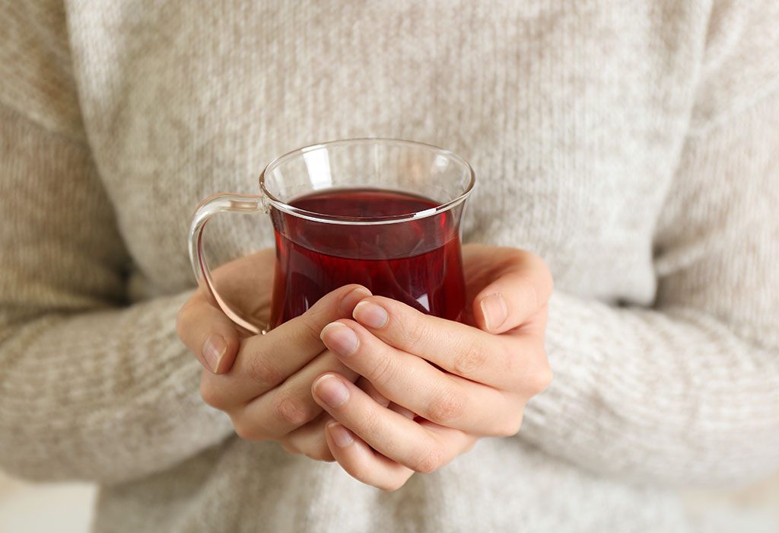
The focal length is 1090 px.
The camera sees the glass mug handle located at (197, 241) at a depth of 44 centimeters.
Of the mug rim located at (365, 220) and the spot at (186, 202), the lower depth value goes to the mug rim located at (365, 220).
The spot at (300, 371) lies at roughly 43 centimeters from the camera.
